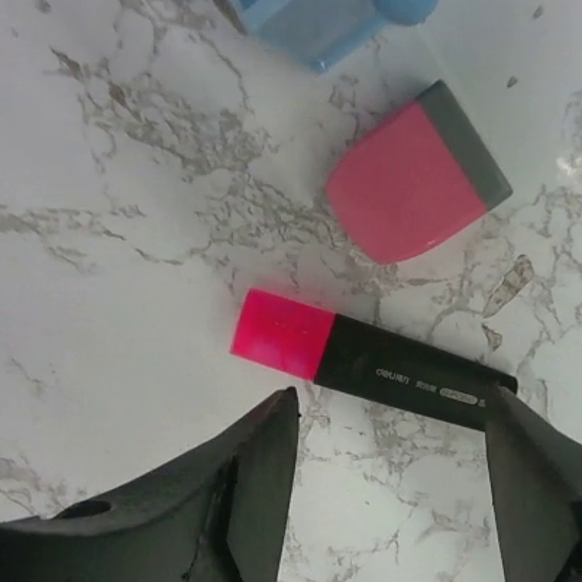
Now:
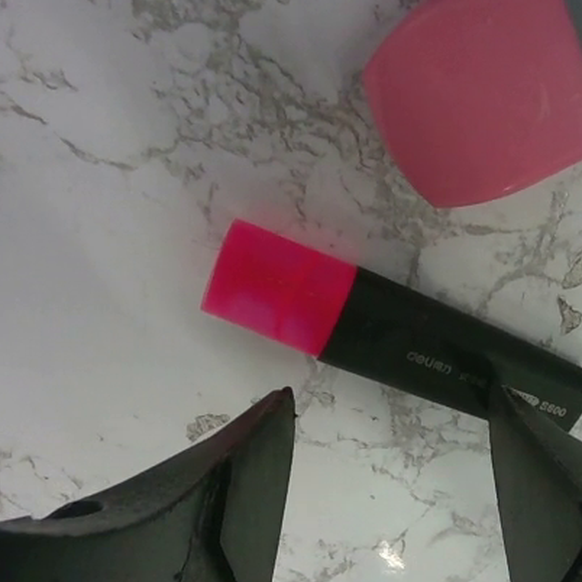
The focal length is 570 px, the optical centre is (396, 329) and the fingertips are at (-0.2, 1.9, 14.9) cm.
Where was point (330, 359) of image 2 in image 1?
[322, 381]
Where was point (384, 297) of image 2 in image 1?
[355, 330]
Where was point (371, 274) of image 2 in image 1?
[346, 318]
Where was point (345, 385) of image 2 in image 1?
[337, 408]
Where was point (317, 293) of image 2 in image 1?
[309, 331]
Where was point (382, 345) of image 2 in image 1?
[357, 366]
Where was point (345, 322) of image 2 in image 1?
[329, 351]
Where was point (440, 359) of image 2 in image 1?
[400, 373]
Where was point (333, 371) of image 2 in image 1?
[327, 395]
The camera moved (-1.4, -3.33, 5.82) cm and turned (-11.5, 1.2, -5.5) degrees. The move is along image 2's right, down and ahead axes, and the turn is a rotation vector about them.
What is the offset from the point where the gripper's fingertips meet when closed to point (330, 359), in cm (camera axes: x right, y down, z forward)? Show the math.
Same point in image 1: (322, 381)
Lens distortion: small
Corrected for the turn = (322, 381) rotated by (11.5, -1.2, 5.5) degrees = (310, 258)
Disparity in y = 258 - 359 = -101 px
Pixels from centre = 258 - 329 = -71 px
Depth = (focal length * move down - pixels from centre * move ahead) / disparity = (570 * (-3.33) - (-71) * 5.82) / (-101) = (-1898.1 - (-413.22)) / (-101) = -1484.88 / (-101) = 14.7 cm
Right of the camera = (x - centre x) * depth / focal length = (330 - 396) * 14.7 / 570 = -1.7 cm
Down from the camera = (y - centre y) * depth / focal length = (359 - 329) * 14.7 / 570 = 0.8 cm
From the fingertips = (right, down, depth) - fingertips = (-1.7, 0.8, 14.7) - (-0.2, 1.9, 14.9) = (-1.5, -1.1, -0.2) cm
Is that point where the fingertips would close? maybe
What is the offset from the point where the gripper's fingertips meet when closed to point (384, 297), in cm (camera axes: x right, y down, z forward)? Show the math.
Same point in image 1: (355, 330)
Lens distortion: small
Corrected for the turn = (355, 330) rotated by (11.5, -1.2, 5.5) degrees = (348, 209)
Disparity in y = 209 - 297 = -88 px
Pixels from centre = 209 - 329 = -120 px
Depth = (focal length * move down - pixels from centre * move ahead) / disparity = (570 * (-3.33) - (-120) * 5.82) / (-88) = (-1898.1 - (-698.4)) / (-88) = -1199.7 / (-88) = 13.6 cm
Right of the camera = (x - centre x) * depth / focal length = (384 - 396) * 13.6 / 570 = -0.3 cm
Down from the camera = (y - centre y) * depth / focal length = (297 - 329) * 13.6 / 570 = -0.8 cm
From the fingertips = (right, down, depth) - fingertips = (-0.3, -0.8, 13.6) - (-0.2, 1.9, 14.9) = (-0.1, -2.7, -1.3) cm
Is that point where the fingertips would close? no
